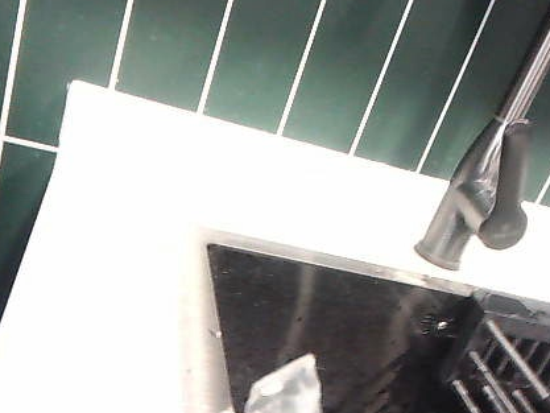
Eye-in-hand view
Q: So how far away from us is the spot at (x=521, y=244) in this picture?
A: 658 mm
Q: Length of the straight line joining the spot at (x=529, y=136) and the spot at (x=408, y=313)?
A: 171 mm
Q: What's the distance to the spot at (x=395, y=214) from the camera position?
A: 606 mm
Q: Length of the straight line joining the spot at (x=71, y=248) and the spot at (x=447, y=77)?
A: 380 mm
